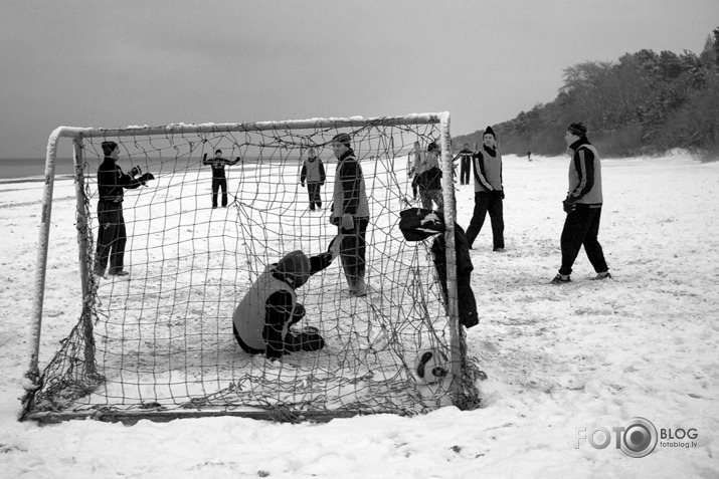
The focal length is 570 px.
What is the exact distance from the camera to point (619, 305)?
529 cm

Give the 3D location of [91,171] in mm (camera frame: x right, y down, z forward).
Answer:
(-2072, -528, 4402)

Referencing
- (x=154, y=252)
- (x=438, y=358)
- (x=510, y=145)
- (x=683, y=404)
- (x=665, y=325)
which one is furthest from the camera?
(x=510, y=145)

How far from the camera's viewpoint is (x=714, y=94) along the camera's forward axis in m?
28.5

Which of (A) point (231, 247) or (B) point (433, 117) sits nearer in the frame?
(B) point (433, 117)

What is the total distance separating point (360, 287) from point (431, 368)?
2092 mm

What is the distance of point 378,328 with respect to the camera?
5.06 meters

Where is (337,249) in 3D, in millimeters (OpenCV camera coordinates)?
(-224, 102, 5766)

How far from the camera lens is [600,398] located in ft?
11.6

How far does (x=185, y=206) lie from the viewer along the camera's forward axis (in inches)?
615

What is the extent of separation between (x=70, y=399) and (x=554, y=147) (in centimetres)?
5688

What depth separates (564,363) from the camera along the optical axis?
13.7 feet

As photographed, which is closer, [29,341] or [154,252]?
[29,341]

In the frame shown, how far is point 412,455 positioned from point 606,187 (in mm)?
13041

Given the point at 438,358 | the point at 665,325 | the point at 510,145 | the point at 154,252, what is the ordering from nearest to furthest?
the point at 438,358, the point at 665,325, the point at 154,252, the point at 510,145

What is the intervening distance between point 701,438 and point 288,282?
2799 millimetres

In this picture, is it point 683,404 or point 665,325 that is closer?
point 683,404

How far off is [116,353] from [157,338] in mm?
387

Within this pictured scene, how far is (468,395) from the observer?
3.66m

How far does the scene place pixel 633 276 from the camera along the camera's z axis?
20.5 feet

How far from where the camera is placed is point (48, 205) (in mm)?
3879

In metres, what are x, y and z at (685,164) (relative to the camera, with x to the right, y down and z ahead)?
(12.91, -2.99, 22.59)

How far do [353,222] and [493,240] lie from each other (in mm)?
3468
